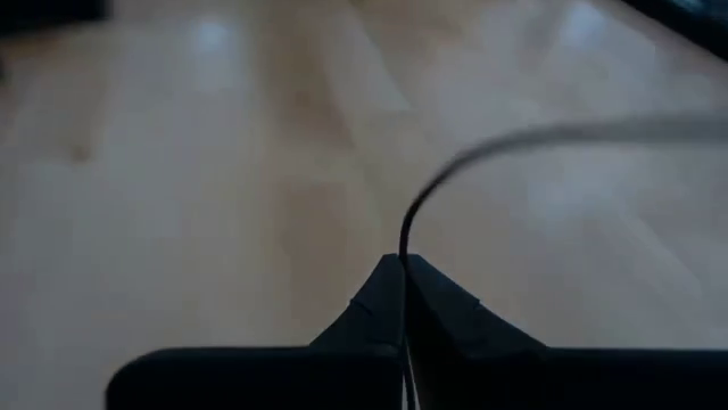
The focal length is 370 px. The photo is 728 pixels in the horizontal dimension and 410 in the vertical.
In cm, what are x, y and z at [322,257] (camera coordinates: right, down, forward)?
(-1.8, 2.1, 15.4)

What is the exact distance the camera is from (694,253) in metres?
0.171

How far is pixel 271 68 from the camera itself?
24.6 centimetres

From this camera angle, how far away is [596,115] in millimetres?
241

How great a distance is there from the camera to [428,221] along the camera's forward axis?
0.171m

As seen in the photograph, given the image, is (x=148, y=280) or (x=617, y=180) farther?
(x=617, y=180)

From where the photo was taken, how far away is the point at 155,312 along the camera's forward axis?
13.3 centimetres

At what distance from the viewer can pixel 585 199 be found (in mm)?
188

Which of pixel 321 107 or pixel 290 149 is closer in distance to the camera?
pixel 290 149

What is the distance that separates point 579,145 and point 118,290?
243 mm

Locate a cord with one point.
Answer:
(423, 198)

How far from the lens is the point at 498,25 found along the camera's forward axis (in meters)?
0.321

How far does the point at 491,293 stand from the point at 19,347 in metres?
0.168

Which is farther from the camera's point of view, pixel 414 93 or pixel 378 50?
pixel 378 50

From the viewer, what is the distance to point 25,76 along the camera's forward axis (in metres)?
0.220

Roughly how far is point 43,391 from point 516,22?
0.388m

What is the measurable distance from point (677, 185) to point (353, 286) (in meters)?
0.190

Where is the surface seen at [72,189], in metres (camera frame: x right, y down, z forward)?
(-0.134, -0.008, 0.167)
